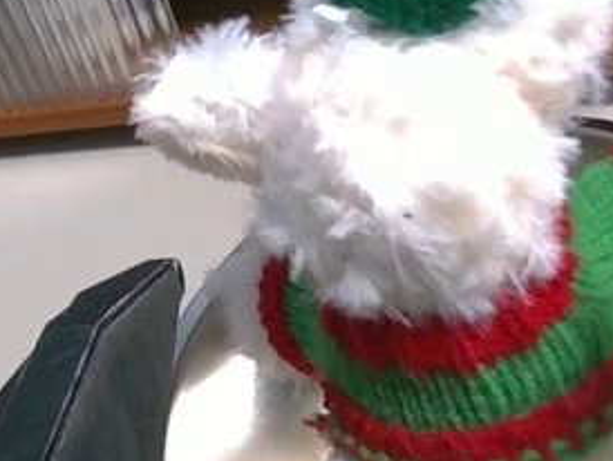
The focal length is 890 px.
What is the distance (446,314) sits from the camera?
12.5cm

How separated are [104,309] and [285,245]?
0.045 m

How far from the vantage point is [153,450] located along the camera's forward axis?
9.6 cm

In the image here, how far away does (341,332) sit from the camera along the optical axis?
14.2 centimetres

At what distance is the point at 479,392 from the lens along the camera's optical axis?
13.1cm

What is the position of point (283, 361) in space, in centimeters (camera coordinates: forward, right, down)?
(17.3, -0.4, 2.5)

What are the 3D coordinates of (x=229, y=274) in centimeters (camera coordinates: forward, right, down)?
(19.7, -1.7, 0.9)

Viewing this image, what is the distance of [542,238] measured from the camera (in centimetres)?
12.3

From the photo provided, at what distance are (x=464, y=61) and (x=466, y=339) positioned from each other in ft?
0.129

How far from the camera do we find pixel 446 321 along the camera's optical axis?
0.126 m

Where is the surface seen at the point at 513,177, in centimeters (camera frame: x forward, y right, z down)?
(11.8, 2.8, -0.7)

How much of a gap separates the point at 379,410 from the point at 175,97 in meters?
0.059

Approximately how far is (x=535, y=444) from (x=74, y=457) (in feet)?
0.262

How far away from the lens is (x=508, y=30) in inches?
4.66

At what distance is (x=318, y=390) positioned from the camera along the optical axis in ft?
0.608

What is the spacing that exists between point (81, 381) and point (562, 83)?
0.075 meters

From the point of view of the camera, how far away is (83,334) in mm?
88

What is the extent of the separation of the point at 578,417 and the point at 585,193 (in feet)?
0.119
